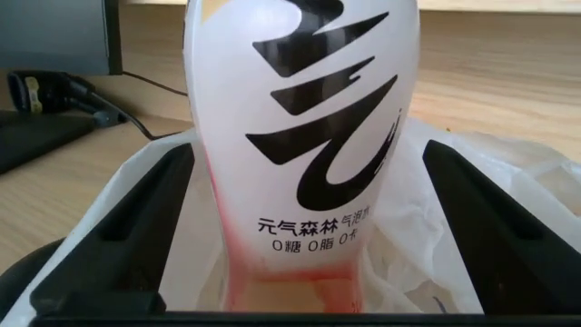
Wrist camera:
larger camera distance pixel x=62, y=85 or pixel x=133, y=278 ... pixel x=62, y=85
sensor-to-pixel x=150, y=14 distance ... 37.7 cm
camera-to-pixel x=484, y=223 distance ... 8.4 cm
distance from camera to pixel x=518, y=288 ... 7.1 cm
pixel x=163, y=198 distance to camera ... 8.9 cm
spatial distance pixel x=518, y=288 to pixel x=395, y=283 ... 11.7 cm
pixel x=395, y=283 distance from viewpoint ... 17.9 cm
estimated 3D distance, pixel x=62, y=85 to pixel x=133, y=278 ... 49.6 cm
